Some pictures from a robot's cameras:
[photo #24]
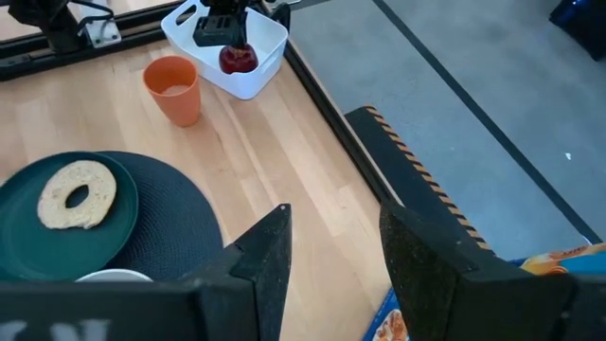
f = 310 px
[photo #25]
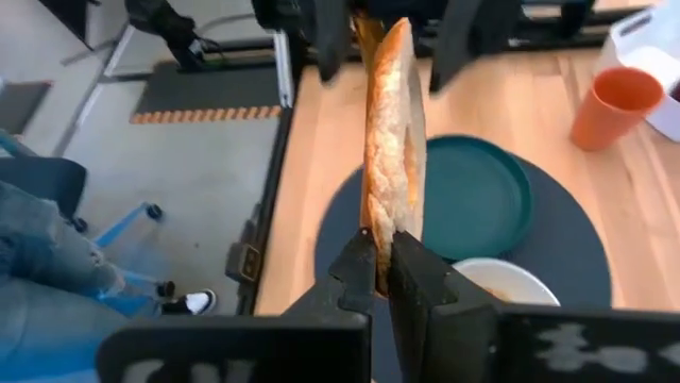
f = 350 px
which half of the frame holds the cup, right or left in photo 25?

right

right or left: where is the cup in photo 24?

left

